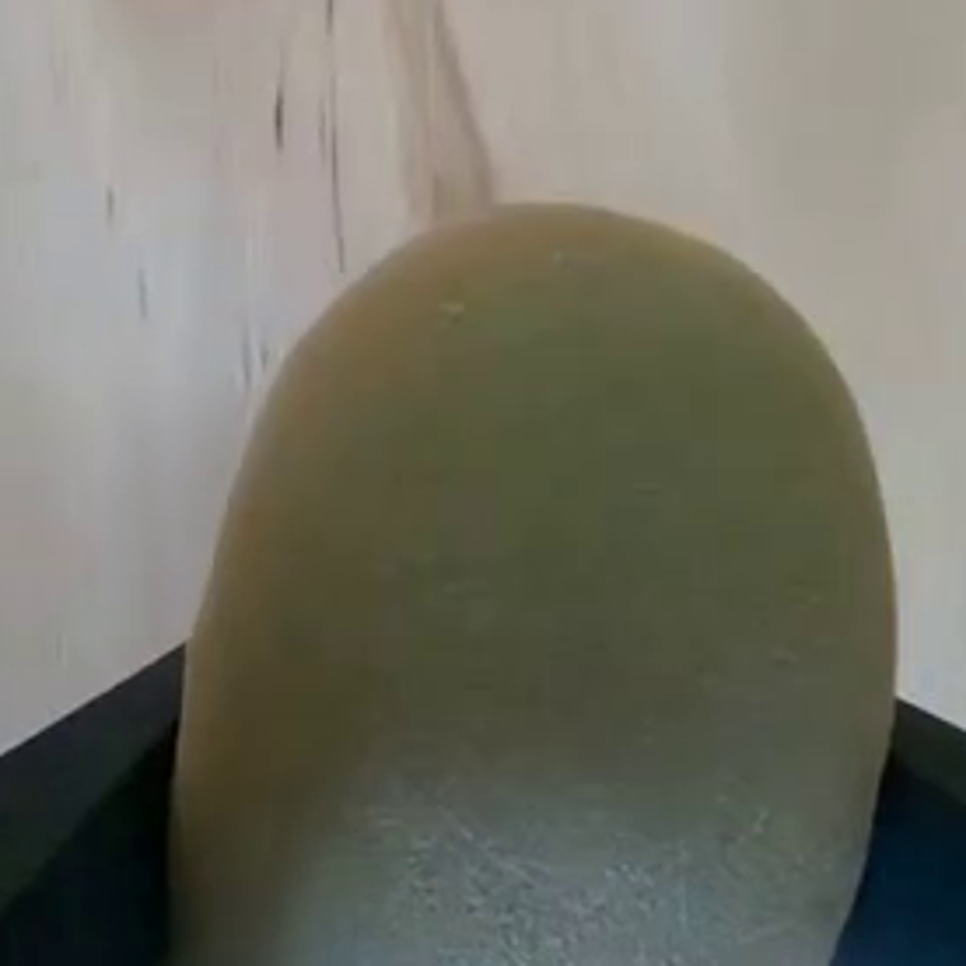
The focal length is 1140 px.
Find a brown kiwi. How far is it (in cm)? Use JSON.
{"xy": [530, 670], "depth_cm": 7.0}
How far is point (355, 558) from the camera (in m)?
0.07
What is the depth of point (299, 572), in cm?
7.3
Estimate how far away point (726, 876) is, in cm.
7.2
